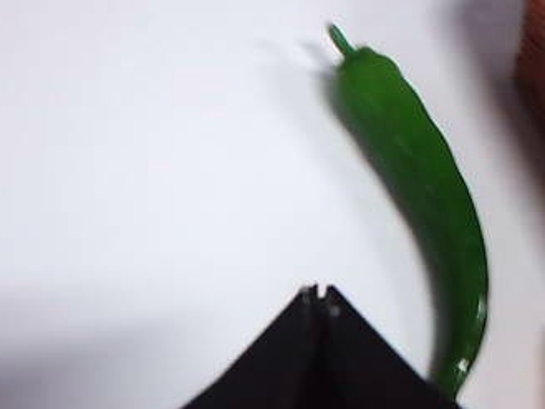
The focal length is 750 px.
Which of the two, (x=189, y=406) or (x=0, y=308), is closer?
(x=189, y=406)

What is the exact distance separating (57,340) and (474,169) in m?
0.210

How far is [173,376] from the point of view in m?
0.262

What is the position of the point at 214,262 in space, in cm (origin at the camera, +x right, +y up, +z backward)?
(-2.2, -2.2, -28.8)

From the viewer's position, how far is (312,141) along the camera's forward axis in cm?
33.5

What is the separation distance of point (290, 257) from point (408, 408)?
0.213 m

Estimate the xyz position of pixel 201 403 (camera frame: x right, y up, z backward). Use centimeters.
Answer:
(-0.8, -2.3, -9.2)

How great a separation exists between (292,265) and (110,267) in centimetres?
7.0

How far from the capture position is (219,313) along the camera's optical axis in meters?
0.279

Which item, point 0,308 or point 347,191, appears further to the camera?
point 347,191

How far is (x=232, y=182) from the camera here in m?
0.309

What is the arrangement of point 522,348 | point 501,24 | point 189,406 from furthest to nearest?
point 501,24 > point 522,348 > point 189,406

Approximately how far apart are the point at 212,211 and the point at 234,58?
8.2 centimetres

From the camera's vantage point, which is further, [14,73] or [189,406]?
[14,73]

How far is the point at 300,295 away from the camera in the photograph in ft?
0.419

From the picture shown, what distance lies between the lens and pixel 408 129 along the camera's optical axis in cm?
32.3

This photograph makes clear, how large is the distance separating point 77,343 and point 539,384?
7.32 inches

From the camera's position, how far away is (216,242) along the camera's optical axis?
0.293 m

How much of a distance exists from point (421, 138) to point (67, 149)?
5.74 inches

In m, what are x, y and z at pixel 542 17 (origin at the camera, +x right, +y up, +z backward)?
(0.127, 0.088, -0.342)

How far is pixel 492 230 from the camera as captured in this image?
34.6 cm

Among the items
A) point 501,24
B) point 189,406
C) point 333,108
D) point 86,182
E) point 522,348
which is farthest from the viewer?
point 501,24

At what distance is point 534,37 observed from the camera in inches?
14.06
